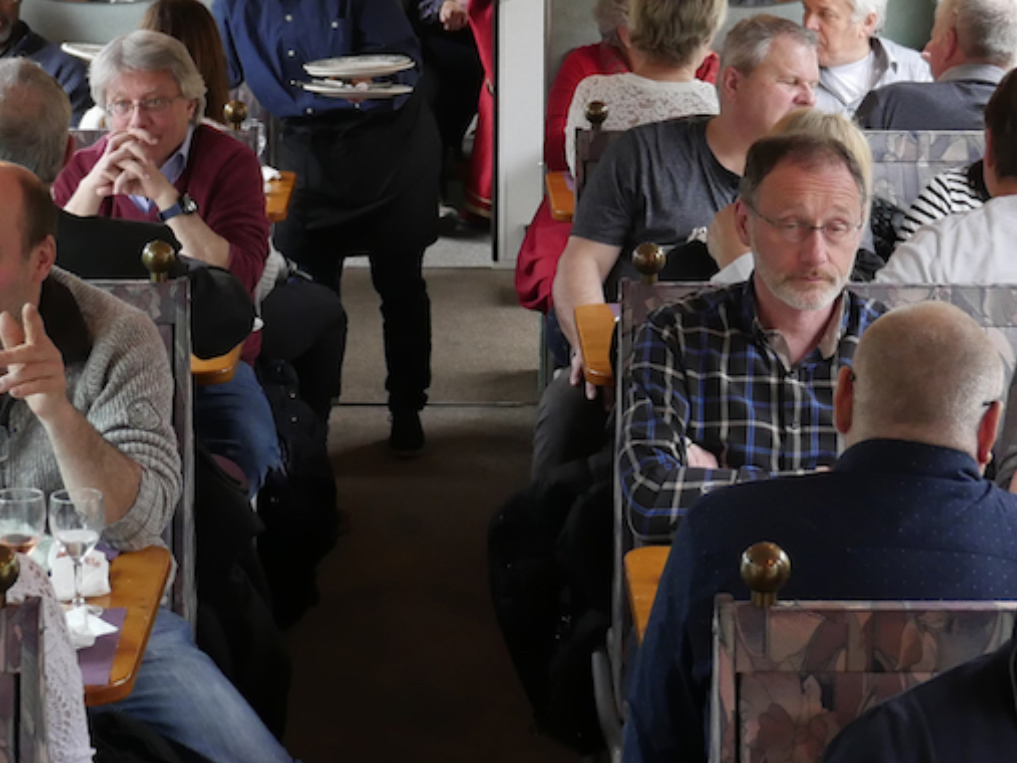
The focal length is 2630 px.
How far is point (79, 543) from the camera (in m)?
3.805
